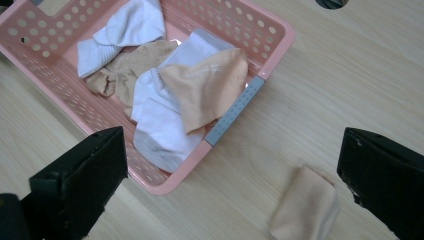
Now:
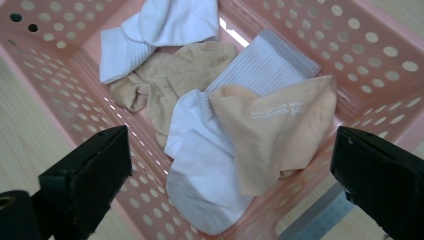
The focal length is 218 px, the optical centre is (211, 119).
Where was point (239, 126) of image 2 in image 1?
[178, 83]
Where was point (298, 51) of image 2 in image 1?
[221, 39]
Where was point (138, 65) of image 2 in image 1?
[107, 62]
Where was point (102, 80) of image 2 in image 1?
[80, 75]
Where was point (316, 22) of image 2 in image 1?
[222, 15]
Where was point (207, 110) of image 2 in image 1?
[158, 81]
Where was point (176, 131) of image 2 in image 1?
[138, 101]
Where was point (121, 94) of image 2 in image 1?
[95, 85]
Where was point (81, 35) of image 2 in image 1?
[61, 46]
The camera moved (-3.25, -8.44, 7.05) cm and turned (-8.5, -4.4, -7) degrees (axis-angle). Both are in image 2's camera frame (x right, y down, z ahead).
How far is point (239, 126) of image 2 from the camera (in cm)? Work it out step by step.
Match in image 1: (178, 83)
Lens distortion: small
With the camera's turn undone = (178, 83) rotated by (8.5, 4.4, 7) degrees = (201, 46)
Parallax in y = 46 - 126 = -80 px
Pixels from centre = 46 - 119 = -73 px
Depth = (focal length × move down - pixels from centre × move ahead) / parallax = (218 × (-8.44) - (-73) × 7.05) / (-80) = (-1839.92 - (-514.65)) / (-80) = -1325.27 / (-80) = 16.6 cm
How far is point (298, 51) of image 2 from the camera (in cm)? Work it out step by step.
Match in image 1: (221, 39)
Lens distortion: small
With the camera's turn undone = (221, 39) rotated by (8.5, 4.4, 7) degrees = (252, 2)
Parallax in y = 2 - 51 = -49 px
Pixels from centre = 2 - 119 = -117 px
Depth = (focal length × move down - pixels from centre × move ahead) / parallax = (218 × (-8.44) - (-117) × 7.05) / (-49) = (-1839.92 - (-824.85)) / (-49) = -1015.07 / (-49) = 20.7 cm
